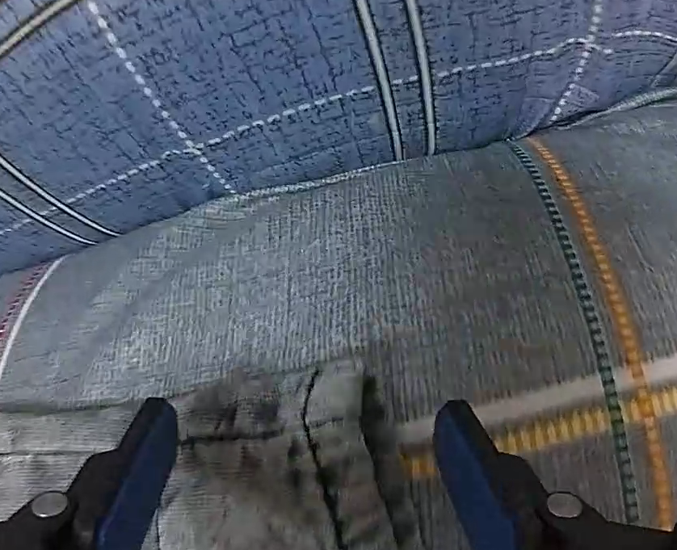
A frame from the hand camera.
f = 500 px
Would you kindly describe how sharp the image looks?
Somewhat soft and grainy.
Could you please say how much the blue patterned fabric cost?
I'm afraid I can't tell its price from a photo.
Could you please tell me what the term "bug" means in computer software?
An error in a program.
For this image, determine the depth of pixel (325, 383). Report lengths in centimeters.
14.0 cm
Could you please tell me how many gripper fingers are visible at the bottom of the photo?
There are two gripper fingers visible.
